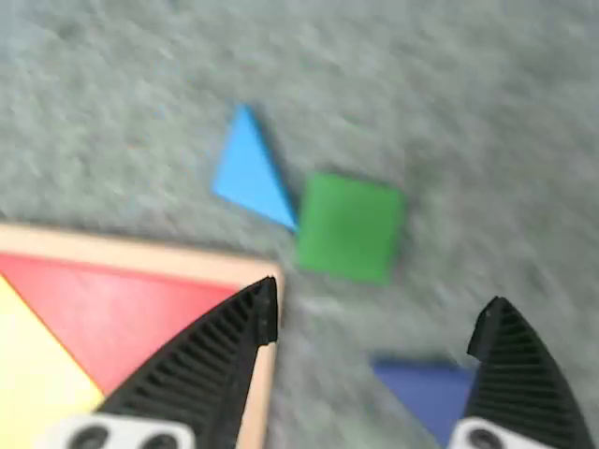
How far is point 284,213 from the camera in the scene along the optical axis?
0.158 meters

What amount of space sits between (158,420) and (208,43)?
5.25 inches

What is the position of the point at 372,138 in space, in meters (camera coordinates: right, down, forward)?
(0.025, -0.034, 0.165)

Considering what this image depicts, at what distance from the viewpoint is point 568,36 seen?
0.161 meters

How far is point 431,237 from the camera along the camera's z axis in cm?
16.9

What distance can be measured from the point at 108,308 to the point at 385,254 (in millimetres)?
109

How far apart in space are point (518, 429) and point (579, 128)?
13.4cm

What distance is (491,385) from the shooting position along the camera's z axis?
8.7cm

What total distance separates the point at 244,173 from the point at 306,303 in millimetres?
58

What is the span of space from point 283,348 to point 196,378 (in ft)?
0.297

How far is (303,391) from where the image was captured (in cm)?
17.6

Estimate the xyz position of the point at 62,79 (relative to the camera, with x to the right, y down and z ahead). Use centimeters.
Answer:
(-9.3, -5.5, 16.1)

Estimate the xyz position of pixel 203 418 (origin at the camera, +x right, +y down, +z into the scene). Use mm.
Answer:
(-19, 36, 78)

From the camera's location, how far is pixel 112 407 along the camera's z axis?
0.256ft

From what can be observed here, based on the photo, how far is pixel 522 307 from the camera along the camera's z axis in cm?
17.3

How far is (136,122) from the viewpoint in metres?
0.163

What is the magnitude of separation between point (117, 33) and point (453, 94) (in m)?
0.129

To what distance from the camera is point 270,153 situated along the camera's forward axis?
165 millimetres
